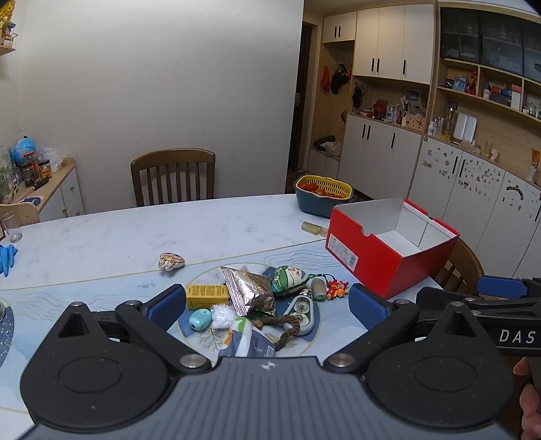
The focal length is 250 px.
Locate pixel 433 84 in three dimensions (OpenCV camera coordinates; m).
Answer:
(1.403, -1.191, 1.555)

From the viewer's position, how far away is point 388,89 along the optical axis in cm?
228.8

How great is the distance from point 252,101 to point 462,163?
63.90 inches

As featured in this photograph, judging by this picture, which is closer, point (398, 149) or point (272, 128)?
point (272, 128)

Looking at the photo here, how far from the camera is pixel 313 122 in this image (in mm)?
3136

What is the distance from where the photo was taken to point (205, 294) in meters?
0.395

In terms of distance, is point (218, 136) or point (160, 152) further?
point (218, 136)

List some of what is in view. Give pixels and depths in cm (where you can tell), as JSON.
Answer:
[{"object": "red charm", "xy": [336, 289], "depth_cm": 45.4}, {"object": "yellow-and-blue basket", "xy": [322, 194]}, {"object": "glass", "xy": [12, 226]}, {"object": "bead string", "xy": [288, 332]}, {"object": "red box", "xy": [388, 244]}, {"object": "green-and-white plush", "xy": [289, 278], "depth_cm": 43.3}]

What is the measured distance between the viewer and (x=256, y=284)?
0.398m

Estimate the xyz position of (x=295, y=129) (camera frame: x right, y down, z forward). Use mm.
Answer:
(369, -1297, 3243)

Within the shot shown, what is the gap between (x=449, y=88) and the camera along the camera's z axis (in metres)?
1.474

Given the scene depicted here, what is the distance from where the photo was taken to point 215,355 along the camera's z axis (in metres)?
0.326

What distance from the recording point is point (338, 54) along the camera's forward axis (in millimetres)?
2704

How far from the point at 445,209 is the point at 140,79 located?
228.7 cm

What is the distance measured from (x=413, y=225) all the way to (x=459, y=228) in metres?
1.478

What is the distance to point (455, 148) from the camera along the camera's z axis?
4.984 ft

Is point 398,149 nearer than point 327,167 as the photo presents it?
Yes

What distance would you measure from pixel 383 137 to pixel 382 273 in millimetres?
2182
